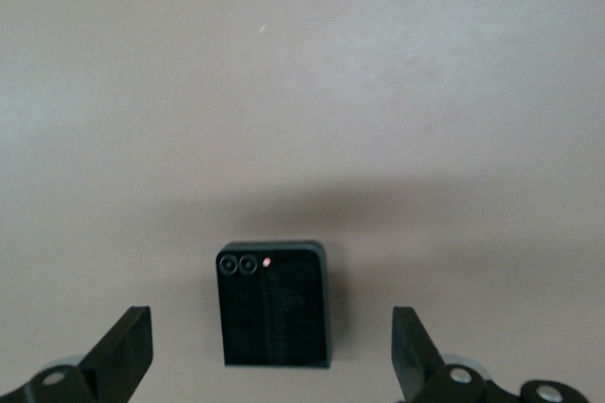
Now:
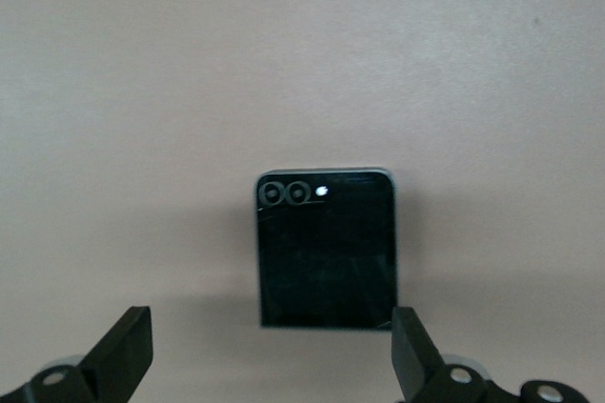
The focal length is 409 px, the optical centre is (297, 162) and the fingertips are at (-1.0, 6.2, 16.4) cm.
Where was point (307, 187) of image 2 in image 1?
[255, 260]
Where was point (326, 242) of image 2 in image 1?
[271, 301]
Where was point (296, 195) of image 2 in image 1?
[246, 266]
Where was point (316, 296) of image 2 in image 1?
[265, 342]
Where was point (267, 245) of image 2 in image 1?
[227, 304]
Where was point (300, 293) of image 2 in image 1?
[253, 339]
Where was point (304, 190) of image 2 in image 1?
[252, 263]
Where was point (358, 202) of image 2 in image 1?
[294, 271]
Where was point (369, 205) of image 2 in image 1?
[303, 274]
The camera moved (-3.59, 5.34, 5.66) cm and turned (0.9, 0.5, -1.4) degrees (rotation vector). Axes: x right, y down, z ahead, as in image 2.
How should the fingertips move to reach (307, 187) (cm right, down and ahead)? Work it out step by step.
Match in image 1: (255, 260)
Lens distortion: small
With the camera's turn undone = (255, 260) rotated by (-0.9, -0.5, 1.4) degrees = (249, 266)
Disparity in y = 266 - 187 = 79 px
Pixels from centre = 266 - 162 = 104 px
Depth = (focal length · move down - pixels from centre · move ahead) / disparity = (409 · 5.34 - 104 · 5.66) / 79 = (2184.06 - 588.64) / 79 = 1595.42 / 79 = 20.2 cm
Right of the camera = (x - centre x) · depth / focal length = (307 - 297) · 20.2 / 409 = 0.5 cm
Down from the camera = (y - centre y) · depth / focal length = (187 - 162) · 20.2 / 409 = 1.2 cm
From the fingertips = (right, down, depth) - fingertips = (0.5, 1.2, 20.2) - (-1.0, 6.2, 16.4) = (1.5, -5.0, 3.8) cm
Would closing now pinch that exact spot? no
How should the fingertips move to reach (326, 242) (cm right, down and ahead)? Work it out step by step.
Match in image 1: (271, 301)
Lens distortion: small
With the camera's turn undone = (271, 301) rotated by (-0.9, -0.5, 1.4) degrees = (264, 308)
Disparity in y = 308 - 242 = 66 px
Pixels from centre = 308 - 162 = 146 px
Depth = (focal length · move down - pixels from centre · move ahead) / disparity = (409 · 5.34 - 146 · 5.66) / 66 = (2184.06 - 826.36) / 66 = 1357.7 / 66 = 20.6 cm
Right of the camera = (x - centre x) · depth / focal length = (326 - 297) · 20.6 / 409 = 1.5 cm
Down from the camera = (y - centre y) · depth / focal length = (242 - 162) · 20.6 / 409 = 4.0 cm
From the fingertips = (right, down, depth) - fingertips = (1.5, 4.0, 20.6) - (-1.0, 6.2, 16.4) = (2.5, -2.2, 4.2) cm
Would closing now pinch that exact spot? no
